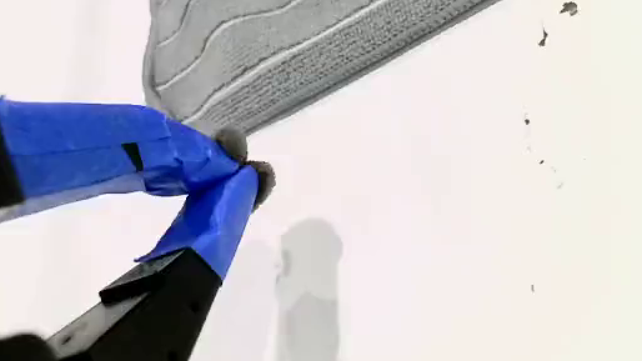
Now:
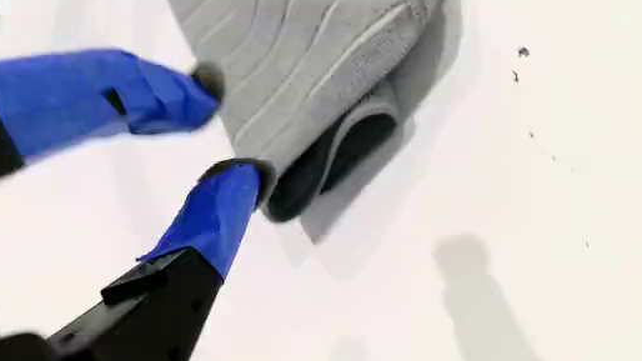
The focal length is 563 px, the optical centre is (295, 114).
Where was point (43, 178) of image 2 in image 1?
out of view
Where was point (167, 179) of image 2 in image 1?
[117, 13]
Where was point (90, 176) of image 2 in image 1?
out of view
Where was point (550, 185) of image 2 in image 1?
[517, 176]
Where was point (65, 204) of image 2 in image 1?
[23, 6]
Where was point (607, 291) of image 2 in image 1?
[527, 344]
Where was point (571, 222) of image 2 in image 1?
[522, 236]
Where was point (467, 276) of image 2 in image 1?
[365, 247]
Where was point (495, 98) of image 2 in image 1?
[500, 36]
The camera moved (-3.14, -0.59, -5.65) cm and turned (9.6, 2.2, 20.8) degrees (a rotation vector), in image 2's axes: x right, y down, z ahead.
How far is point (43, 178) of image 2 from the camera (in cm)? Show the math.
Same point in image 1: out of view, so can't triangulate
Depth ≈ 53.6 cm
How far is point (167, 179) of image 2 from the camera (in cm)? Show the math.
Same point in image 1: (117, 13)
Lens distortion: small
Without the rotation = (117, 13) rotated by (-9.6, -2.2, -20.8) degrees = (87, 179)
Parallax in x = 87 − 167 = -80 px
Pixels from centre = 87 − 295 = -208 px
Depth = (focal length × move right − pixels from centre × move ahead) / parallax = (563 × (-3.14) − (-208) × (-5.65)) / (-80) = (-1767.82 − 1175.2) / (-80) = -2943.02 / (-80) = 36.8 cm
